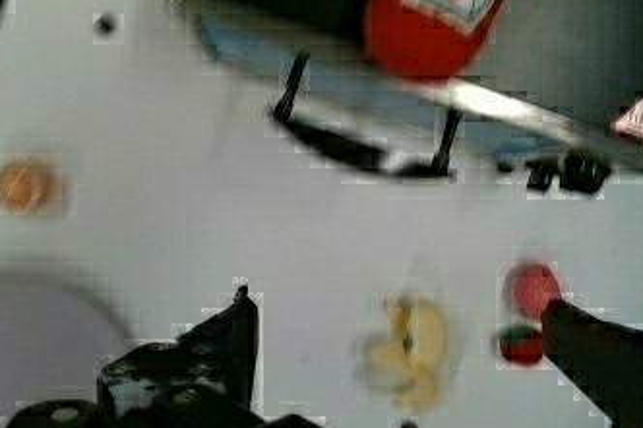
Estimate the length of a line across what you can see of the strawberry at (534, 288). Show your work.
Physical span ≈ 4.4 cm
Opposite edges: (517, 304), (551, 273)
Span in the image = √((551 − 517)² + (304 − 273)²) = 46 px
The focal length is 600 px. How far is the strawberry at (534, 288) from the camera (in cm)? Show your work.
Depth = focal length × physical span / span in the image = 600 × 4.4 / 46 = 57.4 cm
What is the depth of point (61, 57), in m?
0.571
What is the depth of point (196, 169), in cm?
56.8
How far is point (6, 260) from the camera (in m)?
0.550
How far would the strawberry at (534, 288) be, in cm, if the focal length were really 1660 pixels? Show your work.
Depth = focal length × physical span / span in the image = 1660 × 4.4 / 46 = 158.8 cm
